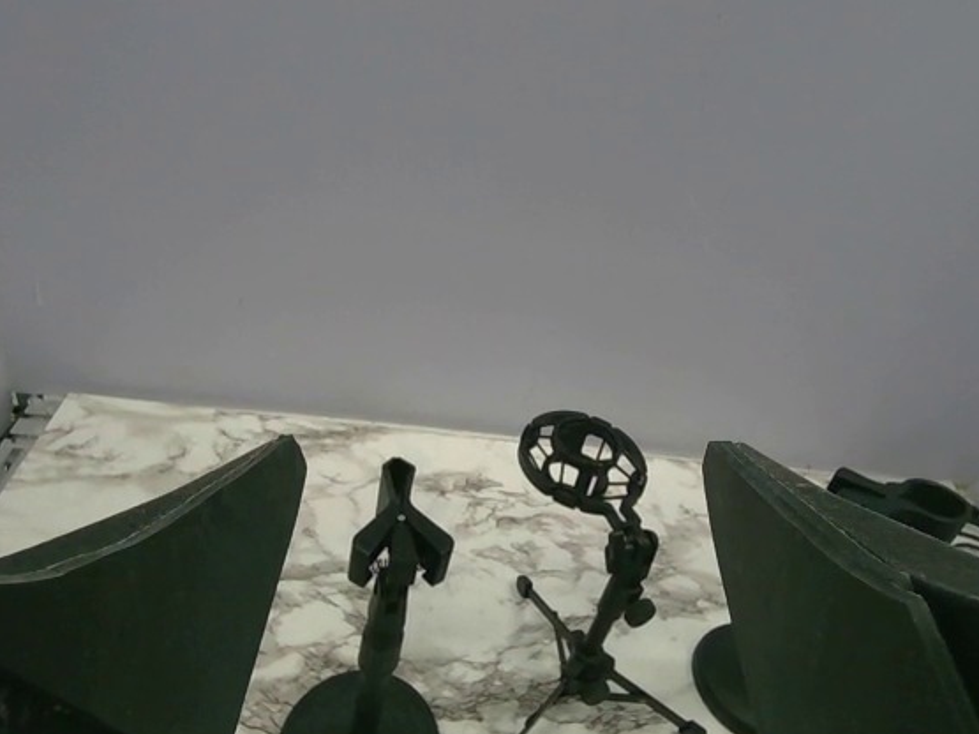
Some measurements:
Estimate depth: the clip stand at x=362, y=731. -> 45.0 cm
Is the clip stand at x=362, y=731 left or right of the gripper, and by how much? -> left 10.8 cm
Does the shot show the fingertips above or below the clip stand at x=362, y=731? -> above
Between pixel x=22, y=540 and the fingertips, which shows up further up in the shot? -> the fingertips
